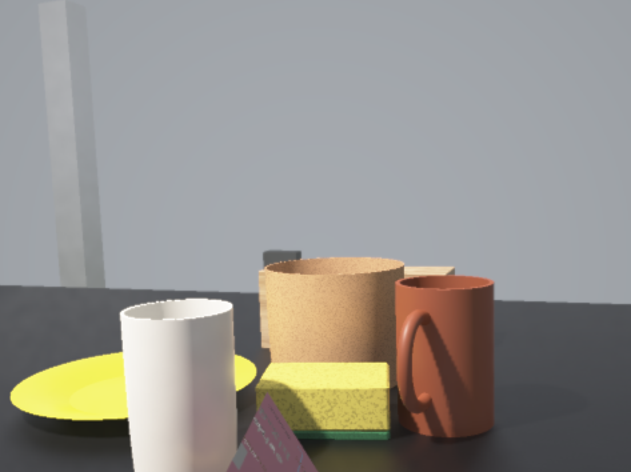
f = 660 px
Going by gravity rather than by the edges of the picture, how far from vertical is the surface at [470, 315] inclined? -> 0 degrees.
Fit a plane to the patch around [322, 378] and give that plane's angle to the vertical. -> 90 degrees.
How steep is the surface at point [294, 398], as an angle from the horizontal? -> 90 degrees.
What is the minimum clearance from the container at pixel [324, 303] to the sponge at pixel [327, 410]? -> 0.030 meters.
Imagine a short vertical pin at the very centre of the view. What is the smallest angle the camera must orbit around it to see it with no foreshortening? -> 4 degrees.
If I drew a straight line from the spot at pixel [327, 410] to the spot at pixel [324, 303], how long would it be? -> 0.108 meters.
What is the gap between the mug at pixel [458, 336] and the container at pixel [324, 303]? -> 0.043 meters.
